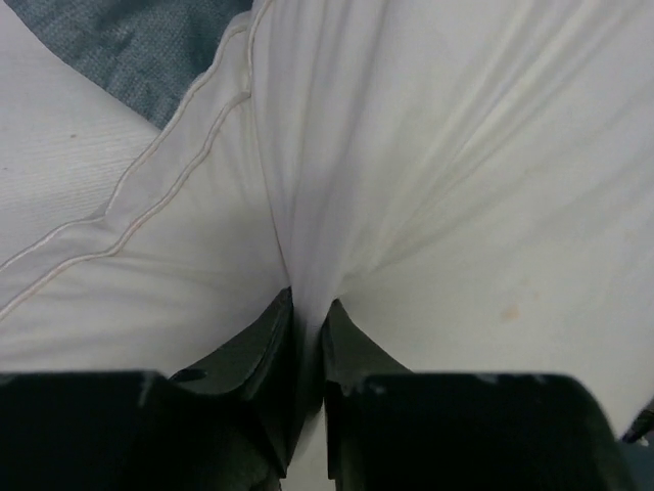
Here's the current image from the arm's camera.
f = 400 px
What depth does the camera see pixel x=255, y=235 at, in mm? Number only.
182
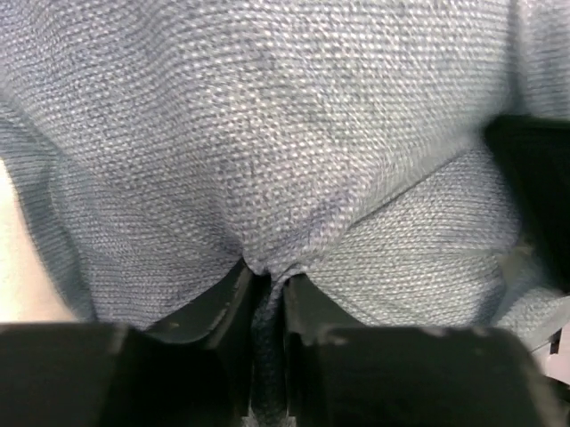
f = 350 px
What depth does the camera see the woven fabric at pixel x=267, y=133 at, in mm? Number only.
113
